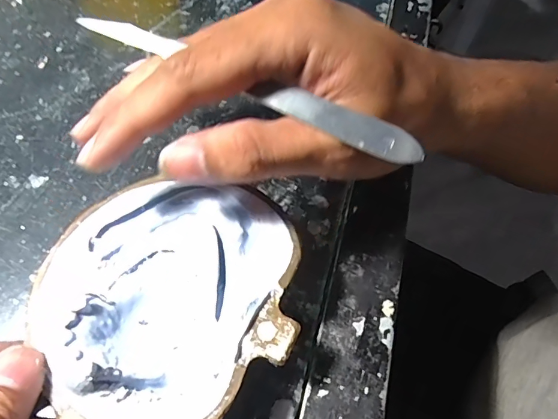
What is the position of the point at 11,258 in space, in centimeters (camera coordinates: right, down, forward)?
(-12.5, 2.3, 18.8)

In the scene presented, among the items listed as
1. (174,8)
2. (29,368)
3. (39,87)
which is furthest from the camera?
(174,8)

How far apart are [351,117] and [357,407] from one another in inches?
4.44

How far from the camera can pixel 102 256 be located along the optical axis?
16.0 cm

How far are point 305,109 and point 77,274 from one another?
0.10 meters

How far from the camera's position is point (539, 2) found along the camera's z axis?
1964 millimetres

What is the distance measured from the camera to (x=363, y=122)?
5.58 inches

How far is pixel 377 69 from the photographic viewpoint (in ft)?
0.47

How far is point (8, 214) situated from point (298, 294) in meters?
0.15

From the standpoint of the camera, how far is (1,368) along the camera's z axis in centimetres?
12.3

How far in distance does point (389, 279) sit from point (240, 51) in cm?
12.2

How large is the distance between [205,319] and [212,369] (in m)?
0.02

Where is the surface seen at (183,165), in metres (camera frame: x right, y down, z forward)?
(-0.034, -0.015, 0.142)

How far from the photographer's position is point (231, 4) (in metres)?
0.31

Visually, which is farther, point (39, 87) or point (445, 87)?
point (39, 87)

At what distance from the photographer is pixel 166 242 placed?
0.552ft

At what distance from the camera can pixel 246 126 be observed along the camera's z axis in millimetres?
139

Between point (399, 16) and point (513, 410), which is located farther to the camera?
point (399, 16)

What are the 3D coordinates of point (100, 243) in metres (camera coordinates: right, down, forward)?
(-0.072, 0.014, 0.163)

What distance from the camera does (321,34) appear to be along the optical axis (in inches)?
5.35

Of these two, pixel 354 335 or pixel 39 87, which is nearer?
pixel 354 335

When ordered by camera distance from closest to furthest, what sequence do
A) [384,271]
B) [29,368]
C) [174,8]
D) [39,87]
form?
[29,368] < [384,271] < [39,87] < [174,8]
